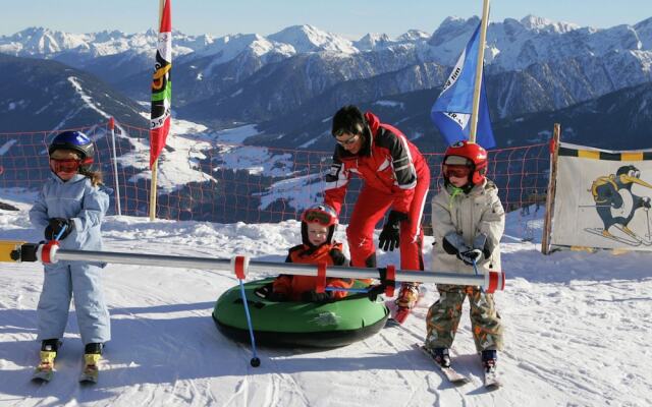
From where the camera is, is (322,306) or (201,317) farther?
(201,317)

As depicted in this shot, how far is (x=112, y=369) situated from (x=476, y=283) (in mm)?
2601

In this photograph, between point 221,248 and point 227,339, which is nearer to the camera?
point 227,339

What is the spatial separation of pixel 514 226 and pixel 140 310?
32.3m

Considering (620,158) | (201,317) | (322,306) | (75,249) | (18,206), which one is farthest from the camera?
(18,206)

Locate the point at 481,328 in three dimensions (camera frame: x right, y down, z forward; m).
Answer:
(1.15, 0.92, 4.31)

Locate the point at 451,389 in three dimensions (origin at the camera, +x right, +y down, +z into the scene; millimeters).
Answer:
(862, 1274, 3998)

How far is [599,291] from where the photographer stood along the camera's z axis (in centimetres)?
677

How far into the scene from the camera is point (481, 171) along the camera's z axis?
4219 mm

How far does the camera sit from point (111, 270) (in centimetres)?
667

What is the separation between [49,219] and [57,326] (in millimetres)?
764

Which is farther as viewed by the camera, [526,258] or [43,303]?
[526,258]

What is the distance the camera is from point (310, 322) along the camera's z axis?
440cm

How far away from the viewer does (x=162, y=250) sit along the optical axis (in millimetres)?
8102

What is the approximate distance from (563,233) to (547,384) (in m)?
4.53

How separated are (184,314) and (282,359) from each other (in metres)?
1.43

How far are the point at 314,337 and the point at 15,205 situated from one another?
19172 millimetres

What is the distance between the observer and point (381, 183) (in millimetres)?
5203

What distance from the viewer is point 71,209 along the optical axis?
13.1ft

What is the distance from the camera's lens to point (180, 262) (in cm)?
347

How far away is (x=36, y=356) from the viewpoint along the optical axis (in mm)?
4301

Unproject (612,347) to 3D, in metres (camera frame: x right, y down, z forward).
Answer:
(2.45, 1.23, 4.98)

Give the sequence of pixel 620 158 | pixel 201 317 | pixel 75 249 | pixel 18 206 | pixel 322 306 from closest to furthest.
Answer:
1. pixel 75 249
2. pixel 322 306
3. pixel 201 317
4. pixel 620 158
5. pixel 18 206
